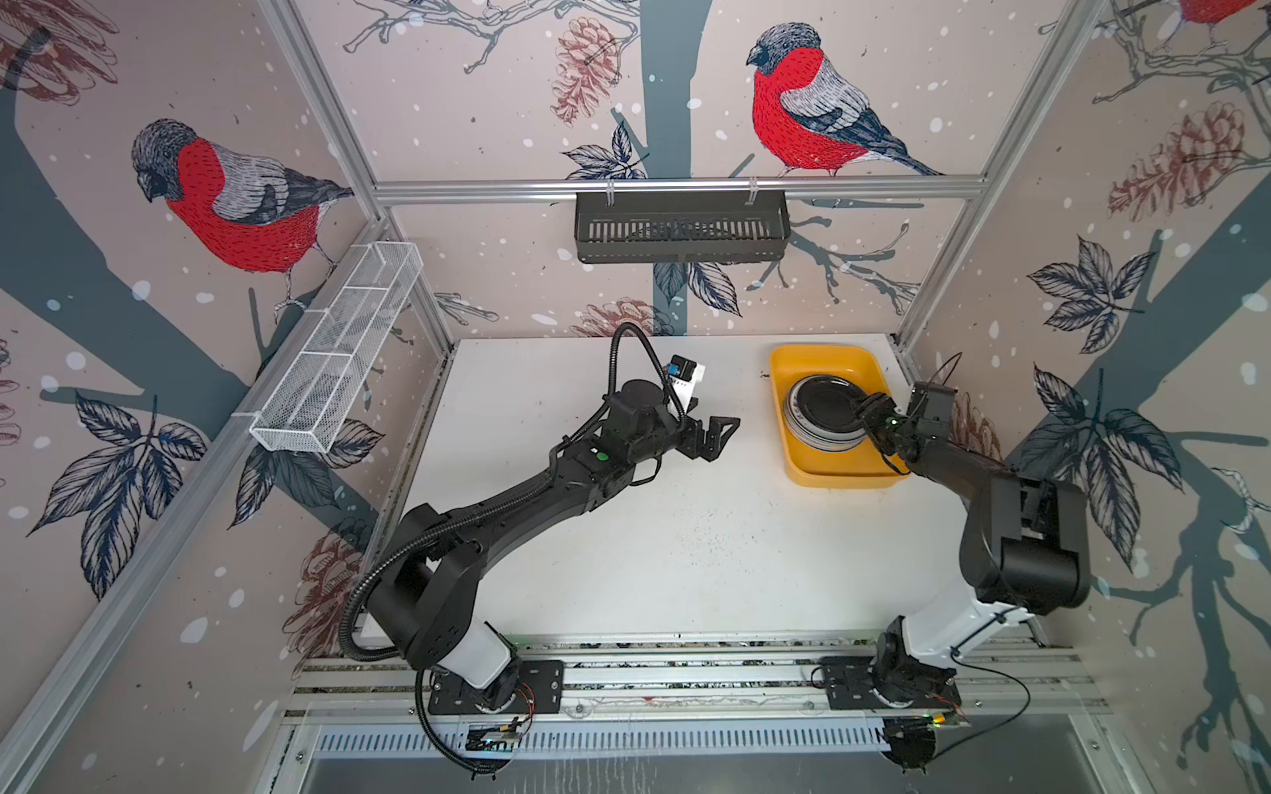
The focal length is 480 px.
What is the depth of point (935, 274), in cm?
109.1
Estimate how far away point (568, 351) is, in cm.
124.7
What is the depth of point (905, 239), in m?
1.05
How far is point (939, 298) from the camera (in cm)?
112.7
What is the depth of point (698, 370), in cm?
71.0
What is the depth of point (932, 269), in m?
1.09
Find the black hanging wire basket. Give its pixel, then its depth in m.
(716, 230), 1.069 m
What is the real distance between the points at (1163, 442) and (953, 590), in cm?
35.2
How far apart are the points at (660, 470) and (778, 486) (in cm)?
35.2
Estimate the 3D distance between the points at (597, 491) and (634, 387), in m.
0.15
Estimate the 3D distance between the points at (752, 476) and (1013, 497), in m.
0.52
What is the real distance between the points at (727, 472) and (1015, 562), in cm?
54.8
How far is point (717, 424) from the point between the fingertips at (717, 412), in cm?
10.2
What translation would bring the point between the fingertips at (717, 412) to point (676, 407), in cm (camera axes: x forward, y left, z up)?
-12.0, 7.3, 1.4
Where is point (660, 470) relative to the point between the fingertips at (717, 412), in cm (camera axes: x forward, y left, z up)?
-6.9, 9.5, -8.3
